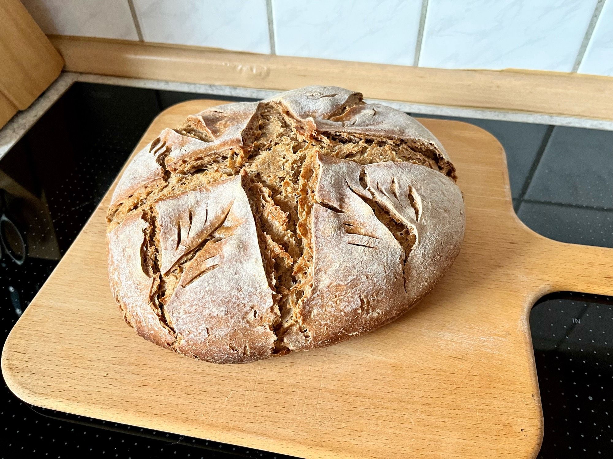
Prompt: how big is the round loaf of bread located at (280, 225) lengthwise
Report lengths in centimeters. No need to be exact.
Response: It's about 24 cm long.

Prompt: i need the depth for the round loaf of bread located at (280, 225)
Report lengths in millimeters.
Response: 427 mm from the camera.

